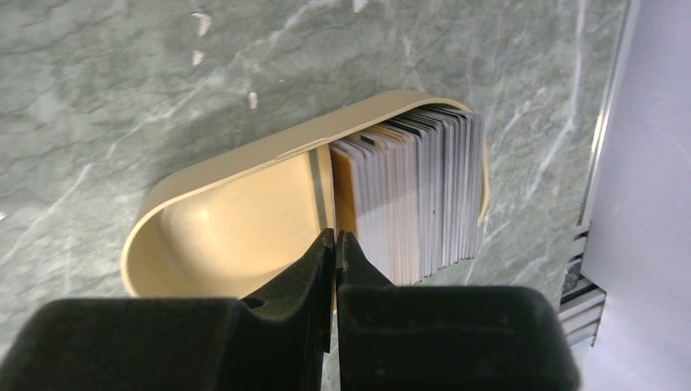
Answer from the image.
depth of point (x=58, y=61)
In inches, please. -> 5.8 inches
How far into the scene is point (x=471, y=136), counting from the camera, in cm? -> 16.8 centimeters
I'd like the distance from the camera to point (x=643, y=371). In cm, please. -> 38.4 centimeters
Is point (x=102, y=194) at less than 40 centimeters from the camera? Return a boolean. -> True
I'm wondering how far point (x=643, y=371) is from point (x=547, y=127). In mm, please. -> 322 millimeters
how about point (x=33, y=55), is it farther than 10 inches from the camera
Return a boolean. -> False
